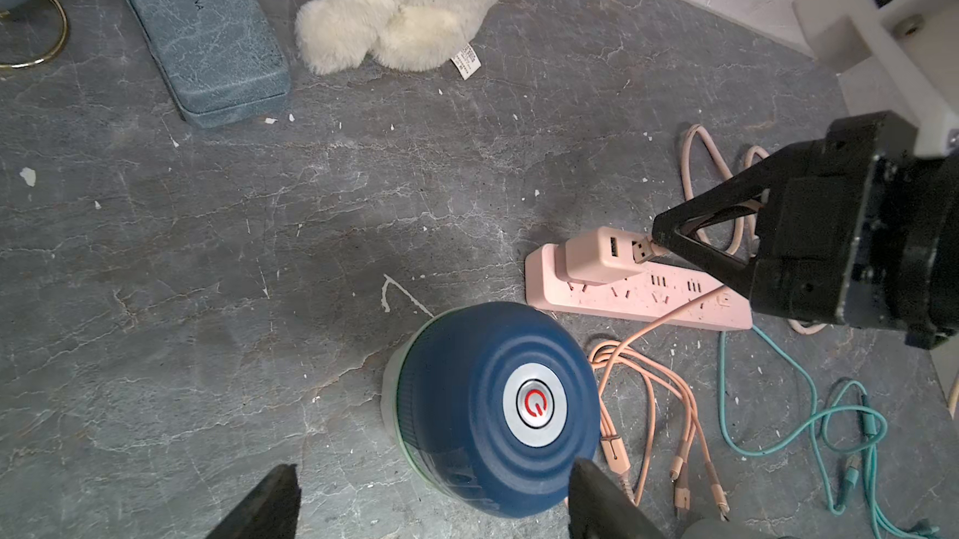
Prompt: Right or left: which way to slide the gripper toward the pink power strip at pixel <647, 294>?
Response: Right.

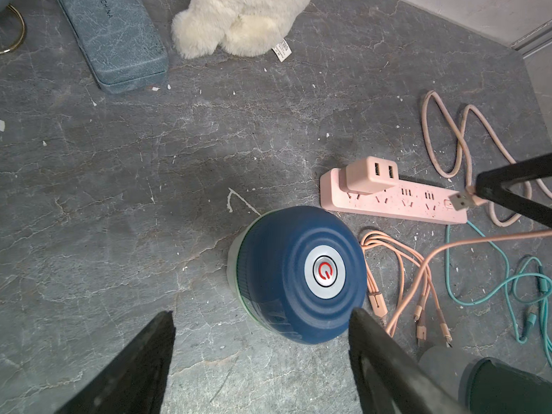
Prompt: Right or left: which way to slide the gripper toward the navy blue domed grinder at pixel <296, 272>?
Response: Right.

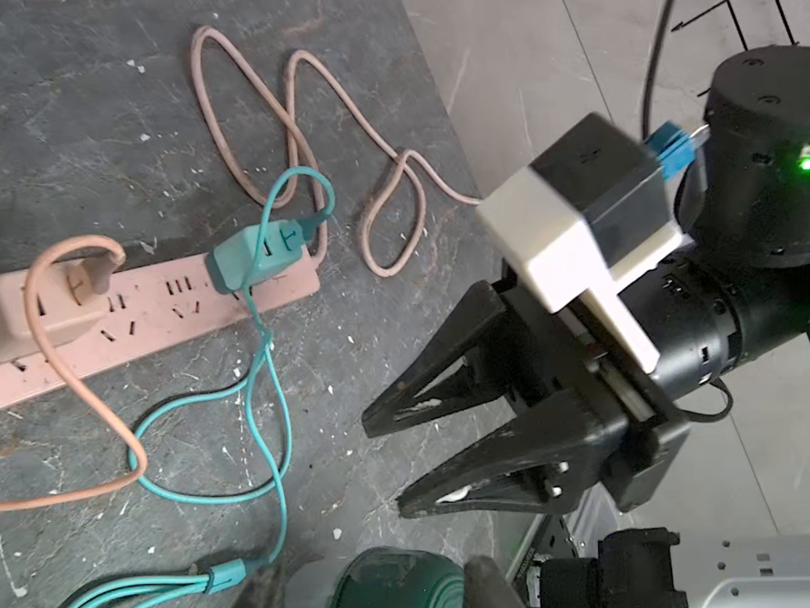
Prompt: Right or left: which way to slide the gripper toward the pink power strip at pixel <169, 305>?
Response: Left.

